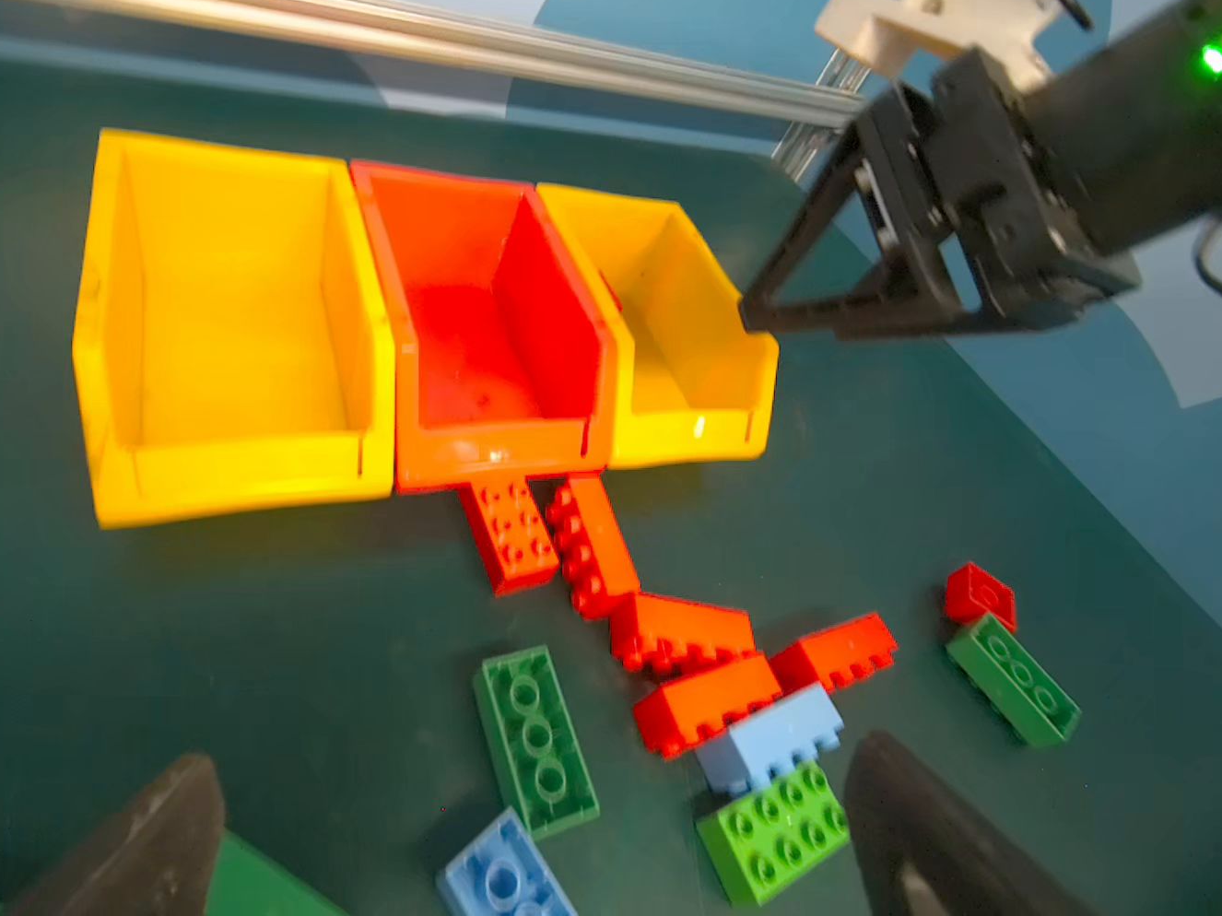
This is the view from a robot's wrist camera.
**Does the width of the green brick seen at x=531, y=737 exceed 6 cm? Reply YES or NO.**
NO

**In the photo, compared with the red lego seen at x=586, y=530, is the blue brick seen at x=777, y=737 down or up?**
down

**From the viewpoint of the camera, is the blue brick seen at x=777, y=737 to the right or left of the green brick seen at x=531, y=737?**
right

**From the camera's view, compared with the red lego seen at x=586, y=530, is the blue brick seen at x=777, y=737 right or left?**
right

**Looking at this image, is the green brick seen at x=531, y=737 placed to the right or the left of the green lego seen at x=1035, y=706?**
left

